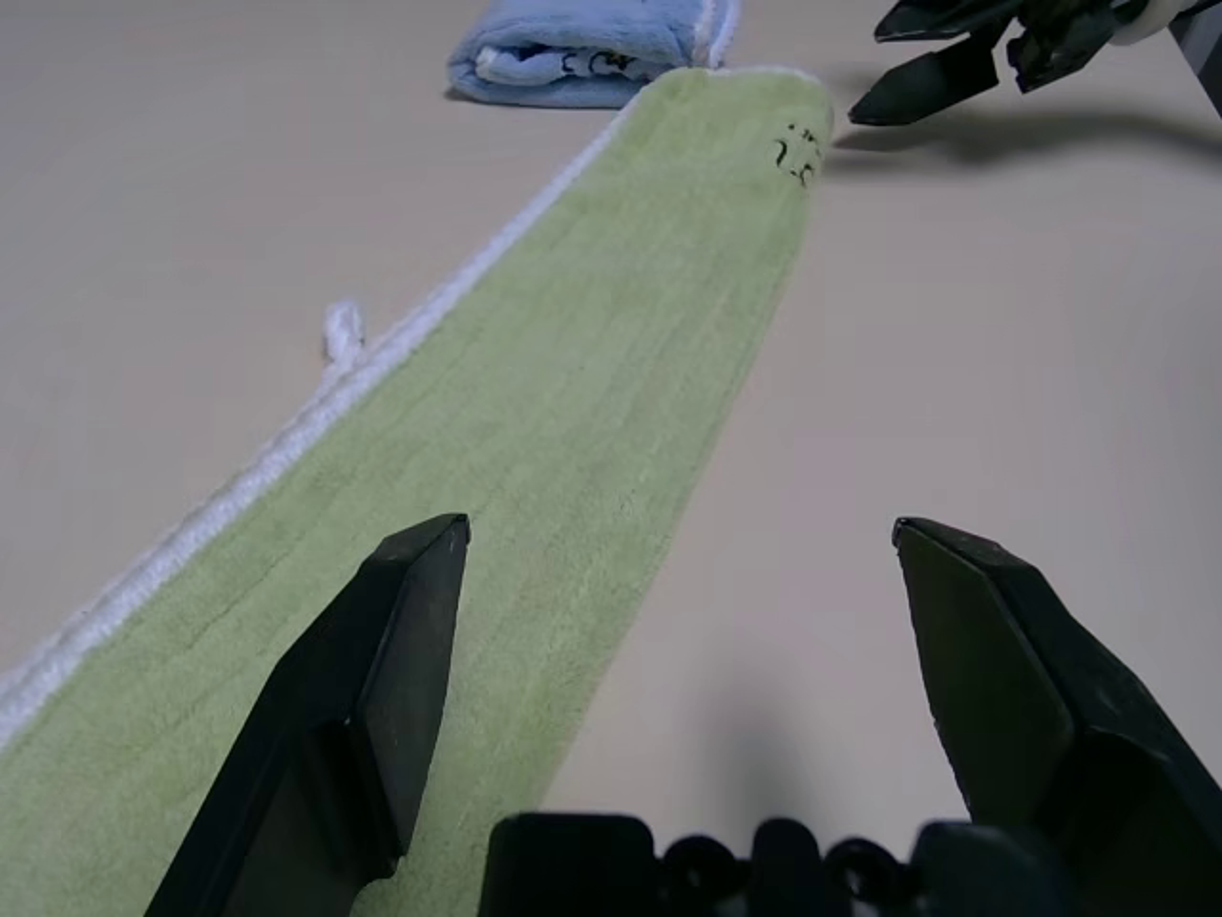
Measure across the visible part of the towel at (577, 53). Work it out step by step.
Physical size ~ 15.8 cm
Endpoints: (453, 53), (722, 53)
Size in the image = 722 - 453 = 269 px
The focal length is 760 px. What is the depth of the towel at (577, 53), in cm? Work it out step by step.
Distance from the camera = focal length * physical size / size in the image = 760 * 15.8 / 269 = 44.6 cm
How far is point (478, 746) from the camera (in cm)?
17.0
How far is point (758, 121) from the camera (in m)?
0.391
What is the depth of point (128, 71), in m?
0.491
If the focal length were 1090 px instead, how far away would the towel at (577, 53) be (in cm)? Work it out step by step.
Distance from the camera = focal length * physical size / size in the image = 1090 * 15.8 / 269 = 64.0 cm
